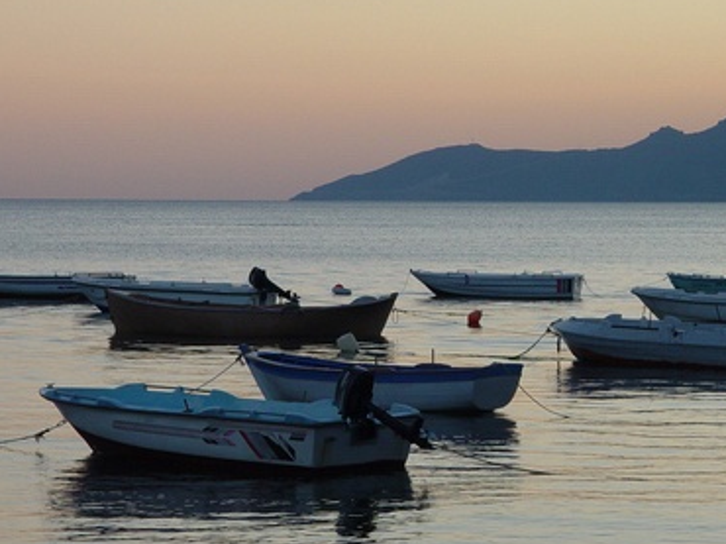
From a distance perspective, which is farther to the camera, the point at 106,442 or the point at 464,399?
the point at 464,399

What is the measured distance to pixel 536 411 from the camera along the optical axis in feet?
137

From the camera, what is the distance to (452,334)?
66778 millimetres

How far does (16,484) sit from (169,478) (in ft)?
8.46

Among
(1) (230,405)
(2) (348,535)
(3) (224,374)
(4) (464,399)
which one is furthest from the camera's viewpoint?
(3) (224,374)

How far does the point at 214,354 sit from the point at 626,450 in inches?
960

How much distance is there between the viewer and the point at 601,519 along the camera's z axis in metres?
27.0

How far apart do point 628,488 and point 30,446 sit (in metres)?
11.9

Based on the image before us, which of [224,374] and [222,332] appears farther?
[222,332]

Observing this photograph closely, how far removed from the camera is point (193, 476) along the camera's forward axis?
3141cm

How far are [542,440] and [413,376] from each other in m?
3.63

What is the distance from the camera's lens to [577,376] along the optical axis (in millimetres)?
50308

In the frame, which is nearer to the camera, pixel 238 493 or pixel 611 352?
pixel 238 493

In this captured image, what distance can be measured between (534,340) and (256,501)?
118ft

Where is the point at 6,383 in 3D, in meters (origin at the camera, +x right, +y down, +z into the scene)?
(-9.21, 2.90, 47.35)

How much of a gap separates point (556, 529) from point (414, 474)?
18.8ft

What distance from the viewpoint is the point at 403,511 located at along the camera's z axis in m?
27.9

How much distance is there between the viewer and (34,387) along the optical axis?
4638 cm

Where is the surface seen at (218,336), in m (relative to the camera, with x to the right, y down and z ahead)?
(-4.82, 2.17, 60.94)

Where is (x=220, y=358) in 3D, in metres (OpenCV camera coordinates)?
(-4.36, 2.65, 55.88)

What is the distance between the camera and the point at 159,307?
6153 centimetres

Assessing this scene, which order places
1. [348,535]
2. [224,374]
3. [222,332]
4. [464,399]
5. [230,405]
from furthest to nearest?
[222,332] > [224,374] > [464,399] > [230,405] > [348,535]

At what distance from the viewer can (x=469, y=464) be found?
33.1 metres
